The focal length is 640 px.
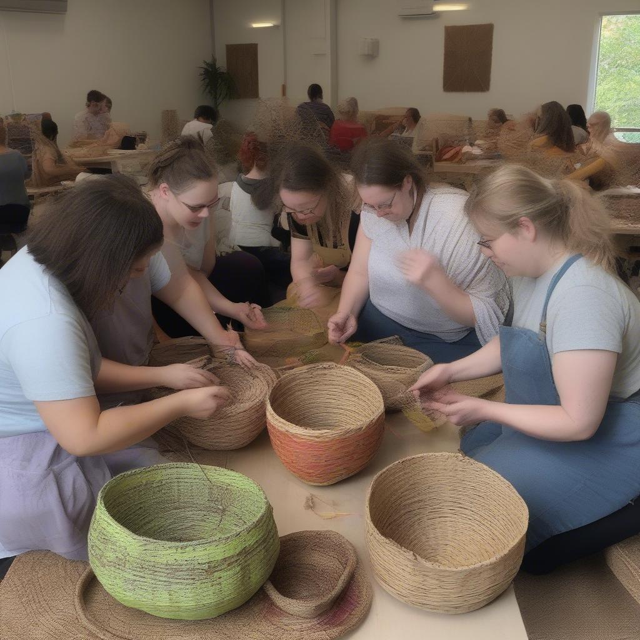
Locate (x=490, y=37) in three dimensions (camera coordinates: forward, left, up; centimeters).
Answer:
(842, -224, 372)

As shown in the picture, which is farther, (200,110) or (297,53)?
(297,53)

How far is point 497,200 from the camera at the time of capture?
1345 millimetres

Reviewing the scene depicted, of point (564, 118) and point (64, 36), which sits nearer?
point (564, 118)

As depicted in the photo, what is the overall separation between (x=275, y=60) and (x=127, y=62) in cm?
231

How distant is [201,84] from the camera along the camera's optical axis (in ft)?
33.3

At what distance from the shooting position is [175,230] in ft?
7.04

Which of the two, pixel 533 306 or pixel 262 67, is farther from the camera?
pixel 262 67

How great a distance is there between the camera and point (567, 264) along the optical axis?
1.32 metres

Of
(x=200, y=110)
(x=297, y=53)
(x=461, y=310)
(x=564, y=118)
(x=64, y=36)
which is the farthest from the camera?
(x=297, y=53)

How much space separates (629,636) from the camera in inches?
55.8

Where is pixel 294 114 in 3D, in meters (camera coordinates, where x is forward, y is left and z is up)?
(2.79, 0.11, 0.90)

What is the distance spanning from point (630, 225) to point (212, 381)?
10.9 ft

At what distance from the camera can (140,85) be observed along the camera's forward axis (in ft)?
29.6

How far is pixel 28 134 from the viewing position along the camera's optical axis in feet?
18.7

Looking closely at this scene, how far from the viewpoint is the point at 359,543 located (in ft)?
3.79

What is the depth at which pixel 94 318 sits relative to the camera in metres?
1.49

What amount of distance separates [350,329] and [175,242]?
0.68m

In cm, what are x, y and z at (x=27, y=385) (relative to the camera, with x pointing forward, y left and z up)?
(114, 52, -12)

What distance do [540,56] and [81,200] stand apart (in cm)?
839

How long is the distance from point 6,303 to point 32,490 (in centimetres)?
35

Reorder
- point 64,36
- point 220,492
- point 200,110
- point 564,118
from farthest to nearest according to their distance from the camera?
point 64,36 > point 200,110 > point 564,118 > point 220,492

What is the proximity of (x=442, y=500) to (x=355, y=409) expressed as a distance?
328 mm
